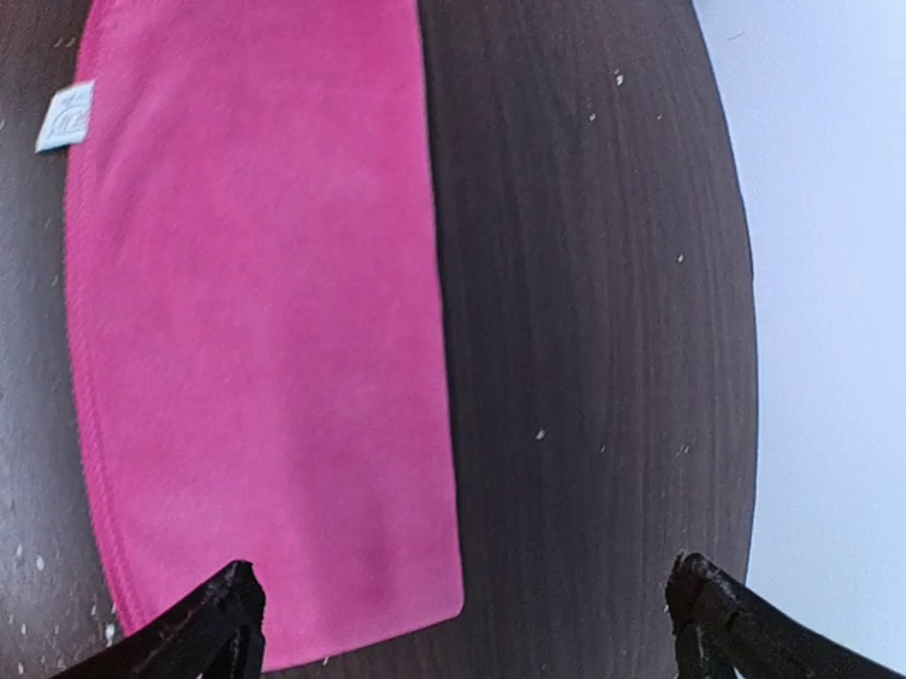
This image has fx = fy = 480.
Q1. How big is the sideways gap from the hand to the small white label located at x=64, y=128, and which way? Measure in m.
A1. left by 0.149 m

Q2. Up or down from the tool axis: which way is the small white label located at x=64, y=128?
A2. up

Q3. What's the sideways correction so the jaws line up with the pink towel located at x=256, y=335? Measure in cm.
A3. left by 7.5 cm

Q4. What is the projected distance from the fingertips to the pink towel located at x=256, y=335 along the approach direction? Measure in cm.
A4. 8.6 cm

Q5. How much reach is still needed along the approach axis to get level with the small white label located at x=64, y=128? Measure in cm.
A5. 8.2 cm

